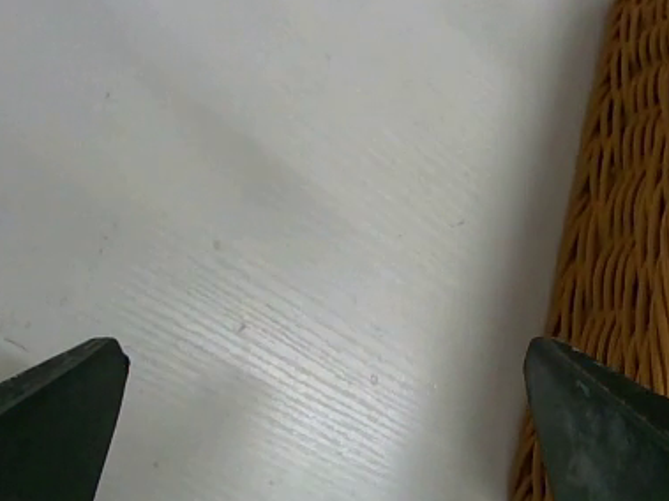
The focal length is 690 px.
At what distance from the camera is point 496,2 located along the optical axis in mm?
286

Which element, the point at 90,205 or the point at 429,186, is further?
the point at 429,186

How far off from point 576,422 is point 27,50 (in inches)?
6.81

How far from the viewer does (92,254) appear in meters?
0.193

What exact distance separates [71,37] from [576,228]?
0.631 feet

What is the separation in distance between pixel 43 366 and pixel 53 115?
95 millimetres

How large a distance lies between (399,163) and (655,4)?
0.459 feet

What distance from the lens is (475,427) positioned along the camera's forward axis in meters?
0.242

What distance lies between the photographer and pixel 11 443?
0.338 feet

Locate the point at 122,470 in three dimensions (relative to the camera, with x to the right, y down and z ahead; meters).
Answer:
(-0.058, 0.060, 0.186)

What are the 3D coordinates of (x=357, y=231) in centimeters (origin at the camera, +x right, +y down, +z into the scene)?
(0.8, -0.6, 23.4)

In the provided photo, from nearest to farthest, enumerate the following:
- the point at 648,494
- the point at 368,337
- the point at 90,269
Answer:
the point at 648,494
the point at 90,269
the point at 368,337

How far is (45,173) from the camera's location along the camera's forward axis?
0.191 meters

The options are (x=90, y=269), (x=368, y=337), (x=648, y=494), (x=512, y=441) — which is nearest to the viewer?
(x=648, y=494)

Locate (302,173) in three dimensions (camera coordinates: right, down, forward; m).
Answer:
(-0.010, -0.025, 0.229)

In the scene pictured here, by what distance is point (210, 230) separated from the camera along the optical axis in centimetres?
21.0

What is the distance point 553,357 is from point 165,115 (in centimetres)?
13.8

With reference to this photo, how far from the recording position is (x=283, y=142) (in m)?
0.228

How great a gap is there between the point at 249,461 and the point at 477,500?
87 millimetres

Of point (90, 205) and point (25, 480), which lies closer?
point (25, 480)

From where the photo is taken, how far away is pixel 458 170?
10.23 inches

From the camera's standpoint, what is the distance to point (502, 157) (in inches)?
10.70

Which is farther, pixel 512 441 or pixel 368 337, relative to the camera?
pixel 512 441
